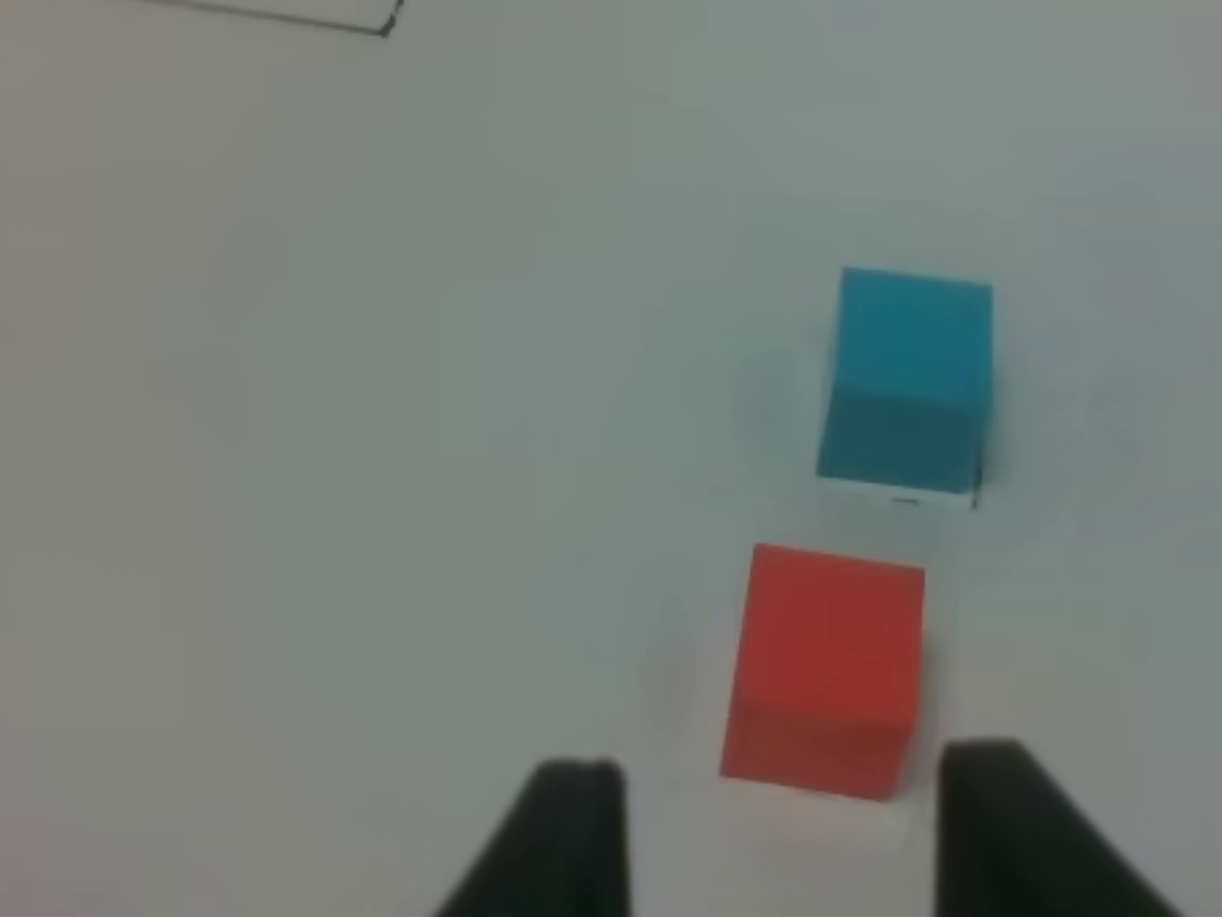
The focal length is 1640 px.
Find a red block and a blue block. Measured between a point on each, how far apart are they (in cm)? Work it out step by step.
Red block: pixel (825, 697), depth ≈ 34.2 cm
Blue block: pixel (909, 405), depth ≈ 40.0 cm
Difference in the image plane ≈ 6.6 cm
Depth difference = 40.0 − 34.2 = 5.8 cm
Distance = √(difference in the image plane² + depth difference²) = √(6.6² + 5.8²) = 8.8 cm
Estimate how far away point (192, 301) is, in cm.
44.9
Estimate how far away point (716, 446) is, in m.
0.428
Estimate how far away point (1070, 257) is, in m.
0.480
